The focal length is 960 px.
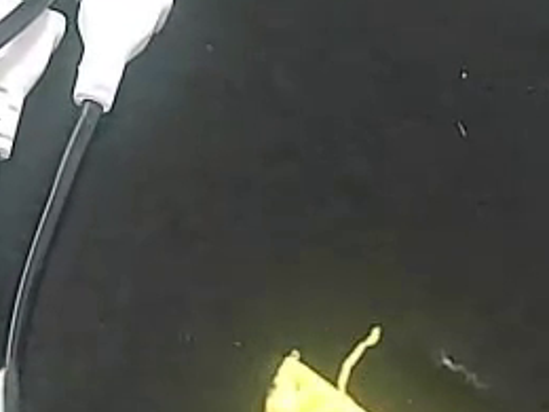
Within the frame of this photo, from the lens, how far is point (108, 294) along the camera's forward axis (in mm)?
202

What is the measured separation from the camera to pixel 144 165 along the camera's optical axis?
0.730ft

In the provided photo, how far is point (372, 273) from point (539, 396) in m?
0.047

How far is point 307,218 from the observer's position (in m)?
0.235

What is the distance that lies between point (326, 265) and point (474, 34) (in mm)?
101

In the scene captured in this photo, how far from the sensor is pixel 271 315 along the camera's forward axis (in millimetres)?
217

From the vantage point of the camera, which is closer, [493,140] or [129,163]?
[129,163]

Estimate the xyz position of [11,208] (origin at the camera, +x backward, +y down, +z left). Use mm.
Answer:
(-202, 0, 56)

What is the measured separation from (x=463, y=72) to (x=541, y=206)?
0.044 meters

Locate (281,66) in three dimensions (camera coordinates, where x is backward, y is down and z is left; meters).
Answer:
(-0.257, -0.037, -0.002)

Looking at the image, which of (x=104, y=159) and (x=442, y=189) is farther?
(x=442, y=189)

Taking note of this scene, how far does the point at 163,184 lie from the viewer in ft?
0.729

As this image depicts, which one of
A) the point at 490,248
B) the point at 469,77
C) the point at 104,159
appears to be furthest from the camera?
the point at 469,77

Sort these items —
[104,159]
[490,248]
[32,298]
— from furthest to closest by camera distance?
[490,248] > [104,159] > [32,298]

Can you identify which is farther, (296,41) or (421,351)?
(296,41)

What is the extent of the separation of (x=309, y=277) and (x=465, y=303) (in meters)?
0.041

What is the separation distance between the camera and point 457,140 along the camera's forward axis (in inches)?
10.60

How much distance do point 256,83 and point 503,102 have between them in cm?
7.5

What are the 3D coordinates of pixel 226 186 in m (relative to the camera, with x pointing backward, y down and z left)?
(-0.230, -0.005, 0.011)

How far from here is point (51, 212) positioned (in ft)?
0.667

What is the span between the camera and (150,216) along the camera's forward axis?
0.216 m

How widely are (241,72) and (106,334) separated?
0.280ft

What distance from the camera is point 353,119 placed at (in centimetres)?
25.8
